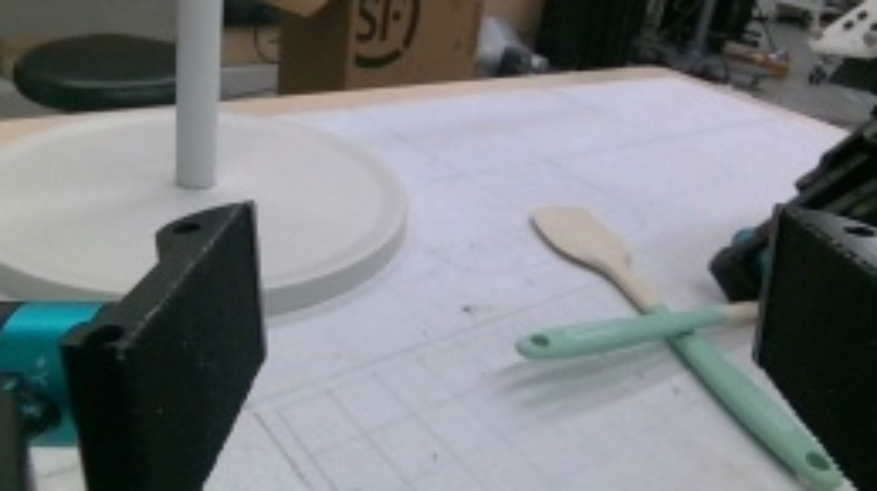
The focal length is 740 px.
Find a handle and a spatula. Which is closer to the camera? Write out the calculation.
Handle: at (780, 435), depth ≈ 25.5 cm
Spatula: at (577, 235), depth ≈ 38.6 cm
Comparison: 25.5 < 38.6
Answer: handle
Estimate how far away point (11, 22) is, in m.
1.75
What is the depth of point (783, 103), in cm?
340.1
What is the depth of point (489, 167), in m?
0.46
